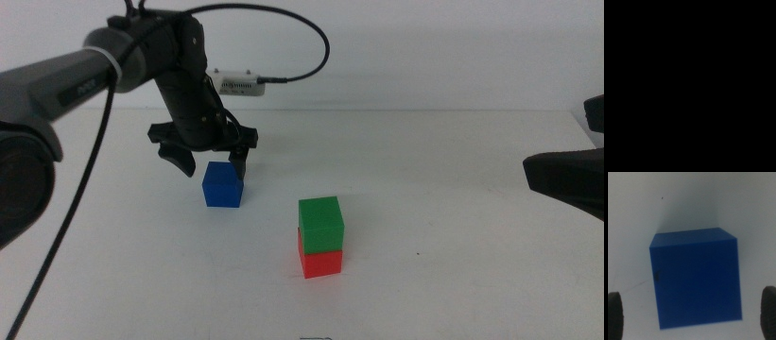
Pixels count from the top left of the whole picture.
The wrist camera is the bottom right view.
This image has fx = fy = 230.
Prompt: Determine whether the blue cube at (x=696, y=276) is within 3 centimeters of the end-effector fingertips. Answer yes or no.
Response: yes

